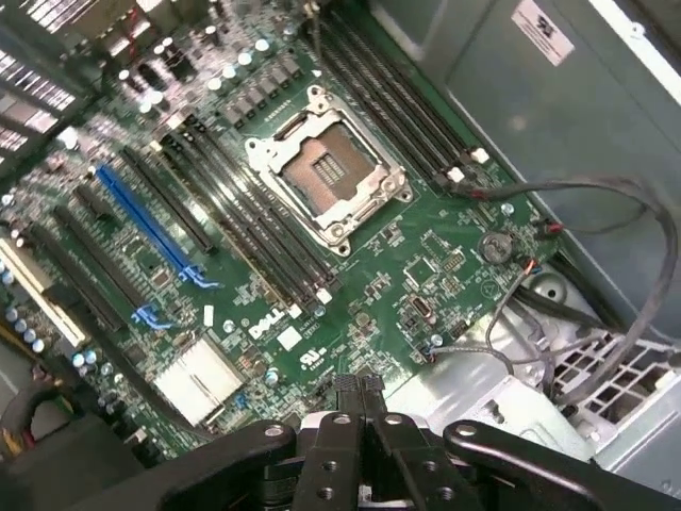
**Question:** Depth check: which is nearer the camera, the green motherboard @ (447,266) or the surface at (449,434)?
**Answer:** Pretty sure it's the surface at (449,434).

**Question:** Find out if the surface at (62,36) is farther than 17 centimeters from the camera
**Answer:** yes

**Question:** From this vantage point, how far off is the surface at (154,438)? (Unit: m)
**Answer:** Around 0.286 meters.

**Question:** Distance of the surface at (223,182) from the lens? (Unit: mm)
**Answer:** 285 millimeters from the camera.

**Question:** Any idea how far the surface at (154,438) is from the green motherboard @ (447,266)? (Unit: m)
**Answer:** They're about 0.233 meters apart.

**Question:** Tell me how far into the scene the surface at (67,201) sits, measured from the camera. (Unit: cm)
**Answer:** I'd estimate 28.7 centimeters.

